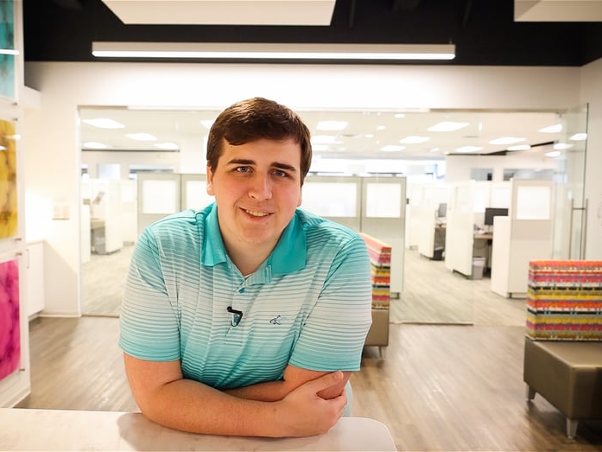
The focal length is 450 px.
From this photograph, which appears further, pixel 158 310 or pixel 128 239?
pixel 128 239

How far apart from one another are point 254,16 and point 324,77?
56.9 inches

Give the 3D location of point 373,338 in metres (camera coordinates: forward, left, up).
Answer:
(4.37, -0.69, -1.08)

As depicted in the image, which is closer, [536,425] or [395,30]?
[536,425]

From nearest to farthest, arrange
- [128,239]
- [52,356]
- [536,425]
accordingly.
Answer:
[536,425] < [52,356] < [128,239]

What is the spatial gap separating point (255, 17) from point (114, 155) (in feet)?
9.07

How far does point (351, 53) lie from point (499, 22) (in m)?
2.02

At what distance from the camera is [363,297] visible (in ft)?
3.74

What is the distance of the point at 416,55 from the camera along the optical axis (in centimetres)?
476

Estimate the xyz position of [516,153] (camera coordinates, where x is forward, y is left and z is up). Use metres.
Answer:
(17.29, -8.01, 2.71)

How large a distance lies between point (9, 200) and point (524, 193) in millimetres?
6687

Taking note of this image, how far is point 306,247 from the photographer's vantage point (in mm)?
1128

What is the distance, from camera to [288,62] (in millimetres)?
5327

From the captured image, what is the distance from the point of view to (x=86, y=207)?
5506 mm

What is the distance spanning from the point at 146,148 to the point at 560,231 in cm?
543

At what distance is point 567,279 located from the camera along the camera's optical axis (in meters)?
3.35

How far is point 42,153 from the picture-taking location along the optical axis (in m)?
5.21

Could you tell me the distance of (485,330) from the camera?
5.44m

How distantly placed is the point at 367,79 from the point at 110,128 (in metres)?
3.45

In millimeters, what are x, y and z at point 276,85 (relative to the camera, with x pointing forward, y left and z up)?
(5344, 296, 1679)

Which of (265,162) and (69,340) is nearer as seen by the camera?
(265,162)

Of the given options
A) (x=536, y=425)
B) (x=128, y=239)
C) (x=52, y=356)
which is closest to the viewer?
(x=536, y=425)

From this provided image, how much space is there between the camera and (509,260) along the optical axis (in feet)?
22.5
